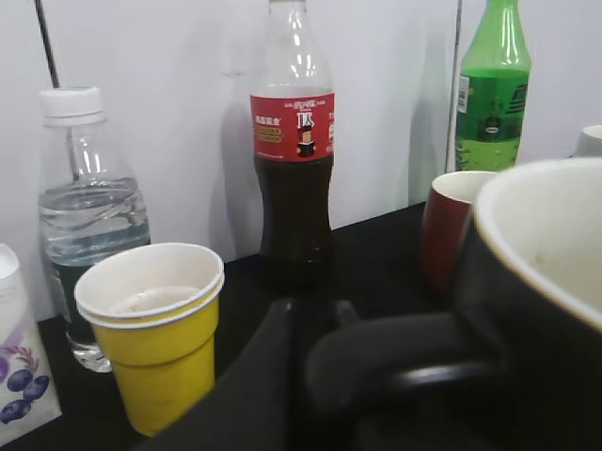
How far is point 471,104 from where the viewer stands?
43.3 centimetres

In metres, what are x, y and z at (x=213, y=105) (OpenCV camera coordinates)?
(-0.072, -0.086, 0.383)

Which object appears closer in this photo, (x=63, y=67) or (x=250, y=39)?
(x=63, y=67)

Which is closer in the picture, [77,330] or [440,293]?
[77,330]

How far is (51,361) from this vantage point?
1.003ft

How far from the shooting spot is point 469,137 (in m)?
0.443

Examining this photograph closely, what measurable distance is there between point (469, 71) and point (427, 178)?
0.148 metres

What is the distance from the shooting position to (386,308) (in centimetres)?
34.4

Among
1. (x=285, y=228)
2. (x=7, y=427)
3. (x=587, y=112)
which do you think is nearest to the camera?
(x=7, y=427)

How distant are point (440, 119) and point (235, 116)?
0.254 metres

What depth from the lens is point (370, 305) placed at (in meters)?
0.347

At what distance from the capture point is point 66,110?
25.5cm

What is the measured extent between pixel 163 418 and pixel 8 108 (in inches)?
8.85

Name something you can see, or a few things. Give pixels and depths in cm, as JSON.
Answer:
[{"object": "yellow paper cup", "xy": [155, 329], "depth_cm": 21.4}]

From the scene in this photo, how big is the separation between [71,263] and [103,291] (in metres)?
0.038

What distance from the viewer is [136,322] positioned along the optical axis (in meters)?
0.211

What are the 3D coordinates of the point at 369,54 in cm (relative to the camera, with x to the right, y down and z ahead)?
(6.6, -15.1, 45.1)

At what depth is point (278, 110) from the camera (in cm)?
32.0
